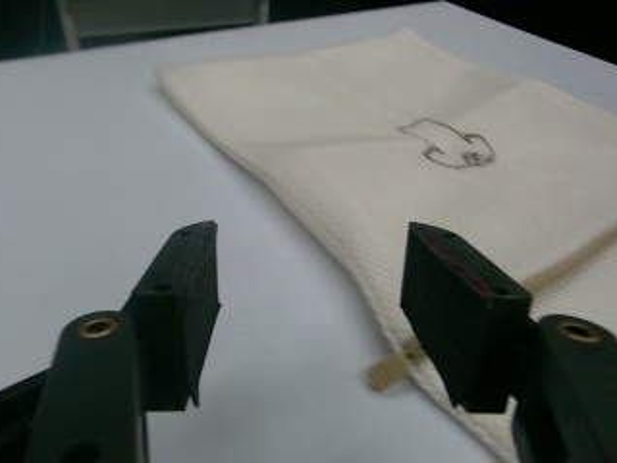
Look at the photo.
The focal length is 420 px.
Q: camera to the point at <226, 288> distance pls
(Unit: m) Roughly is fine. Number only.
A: 0.19
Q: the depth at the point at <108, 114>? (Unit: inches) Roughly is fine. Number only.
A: 11
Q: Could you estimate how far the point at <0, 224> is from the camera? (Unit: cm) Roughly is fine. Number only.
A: 20
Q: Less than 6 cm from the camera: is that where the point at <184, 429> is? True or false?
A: False
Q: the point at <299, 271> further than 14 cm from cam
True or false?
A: True
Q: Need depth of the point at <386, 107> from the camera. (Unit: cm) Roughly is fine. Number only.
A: 35
